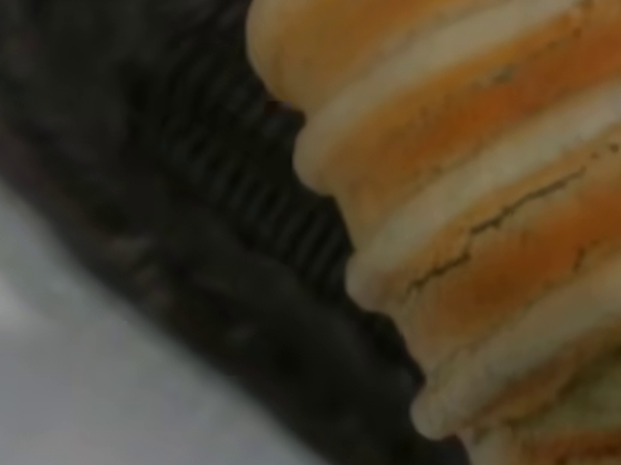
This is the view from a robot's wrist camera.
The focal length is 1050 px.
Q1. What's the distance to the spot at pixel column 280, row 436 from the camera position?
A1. 0.284 meters

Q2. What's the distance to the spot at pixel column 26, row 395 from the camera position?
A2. 0.270 meters

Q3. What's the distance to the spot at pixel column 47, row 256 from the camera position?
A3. 0.275 meters

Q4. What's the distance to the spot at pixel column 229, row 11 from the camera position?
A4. 0.278 meters

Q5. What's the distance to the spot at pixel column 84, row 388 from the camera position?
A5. 0.273 meters

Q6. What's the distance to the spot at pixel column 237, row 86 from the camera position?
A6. 0.279 meters

